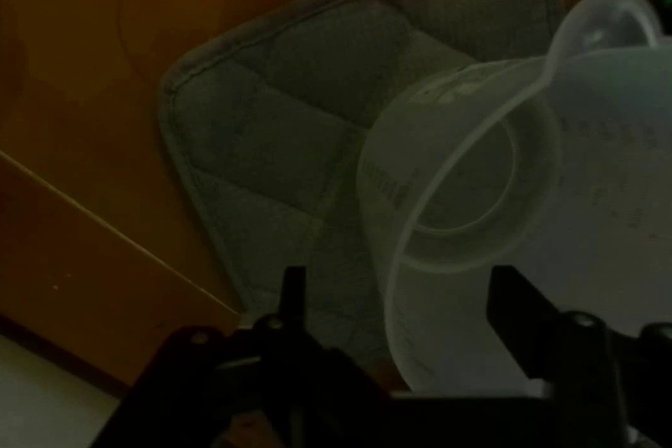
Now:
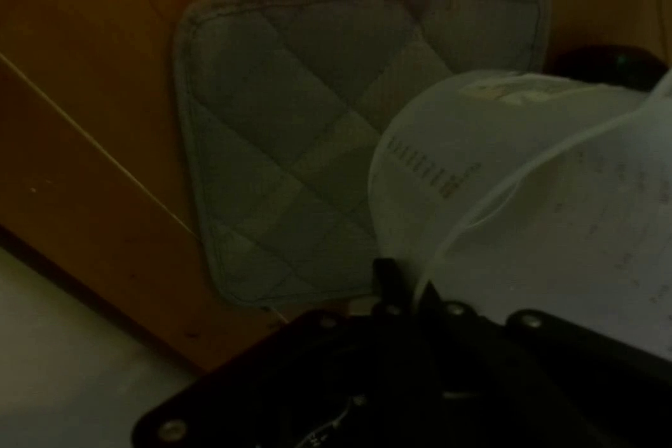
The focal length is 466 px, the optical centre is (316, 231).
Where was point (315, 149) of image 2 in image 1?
[337, 182]
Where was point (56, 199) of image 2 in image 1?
[79, 289]
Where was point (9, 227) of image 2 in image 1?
[38, 328]
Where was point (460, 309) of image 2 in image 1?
on the gripper
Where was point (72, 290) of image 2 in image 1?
[113, 388]
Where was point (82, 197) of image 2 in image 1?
[104, 283]
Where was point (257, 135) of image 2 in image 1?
[271, 178]
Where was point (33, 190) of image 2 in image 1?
[55, 283]
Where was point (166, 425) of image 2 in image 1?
on the gripper
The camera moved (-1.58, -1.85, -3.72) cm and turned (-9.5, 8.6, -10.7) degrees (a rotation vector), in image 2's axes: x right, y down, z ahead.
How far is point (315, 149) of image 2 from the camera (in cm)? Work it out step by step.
In image 1: (337, 182)
Lens distortion: small
Corrected for the turn = (337, 182) rotated by (9.5, -8.6, 10.7) degrees = (283, 100)
Parallax in y = 100 − 149 = -49 px
Pixels from centre = 100 − 231 = -131 px
Depth = (focal length × move down − pixels from centre × move ahead) ÷ parallax = (466 × (-1.85) − (-131) × (-3.72)) ÷ (-49) = (-862.1 − 487.32) ÷ (-49) = -1349.42 ÷ (-49) = 27.5 cm
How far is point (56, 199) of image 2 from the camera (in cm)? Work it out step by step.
In image 1: (79, 289)
Lens distortion: small
Corrected for the turn = (79, 289) rotated by (9.5, -8.6, 10.7) degrees = (-17, 157)
Parallax in x = -17 − 56 = -73 px
Pixels from centre = -17 − 316 = -333 px
Depth = (focal length × move right − pixels from centre × move ahead) ÷ parallax = (466 × (-1.58) − (-333) × (-3.72)) ÷ (-73) = (-736.28 − 1238.76) ÷ (-73) = -1975.04 ÷ (-73) = 27.1 cm
